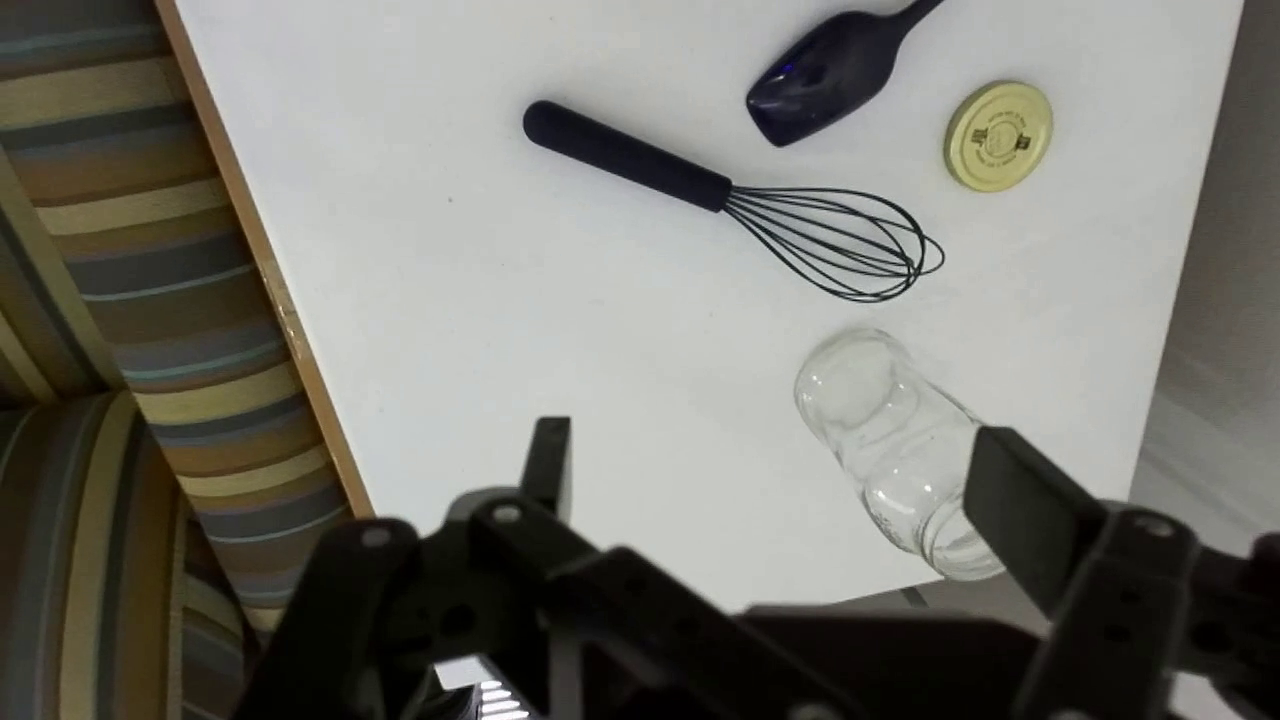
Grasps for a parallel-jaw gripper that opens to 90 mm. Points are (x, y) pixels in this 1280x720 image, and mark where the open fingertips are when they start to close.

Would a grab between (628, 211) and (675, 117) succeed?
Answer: Yes

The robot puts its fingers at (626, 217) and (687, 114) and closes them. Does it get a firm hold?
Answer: Yes

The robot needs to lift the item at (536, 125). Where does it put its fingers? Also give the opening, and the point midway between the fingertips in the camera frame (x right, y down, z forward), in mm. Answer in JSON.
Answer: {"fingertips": [[657, 206], [686, 137]], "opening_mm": 44, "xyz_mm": [18, -113, 434]}

